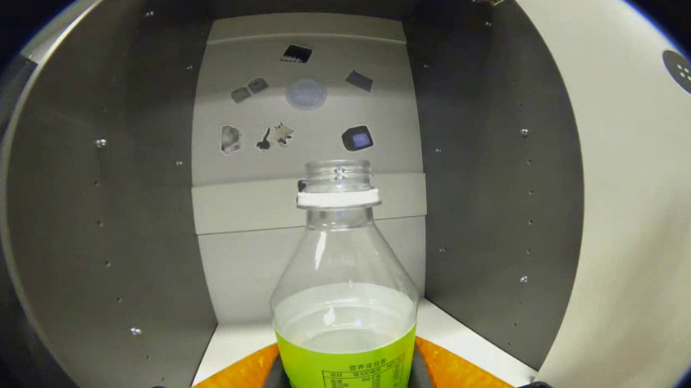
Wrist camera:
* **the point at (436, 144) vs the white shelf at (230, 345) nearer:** The white shelf at (230, 345).
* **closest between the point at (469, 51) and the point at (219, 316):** The point at (469, 51).
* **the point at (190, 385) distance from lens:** 166 mm.
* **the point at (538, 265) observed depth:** 186 mm.
